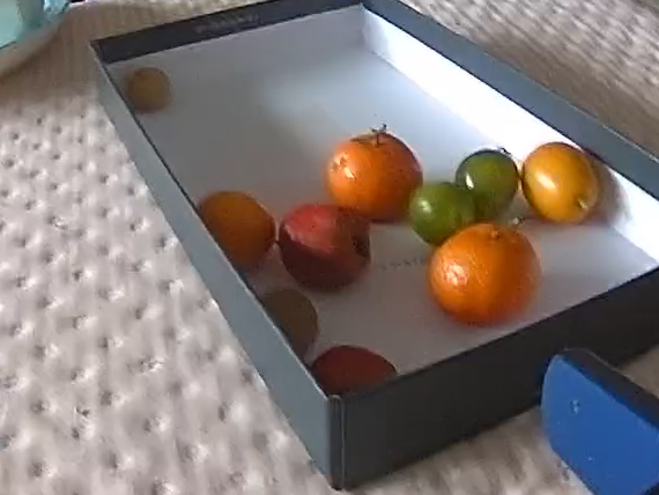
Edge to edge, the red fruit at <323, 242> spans 3.4 cm.
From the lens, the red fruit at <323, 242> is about 31.7 cm away.
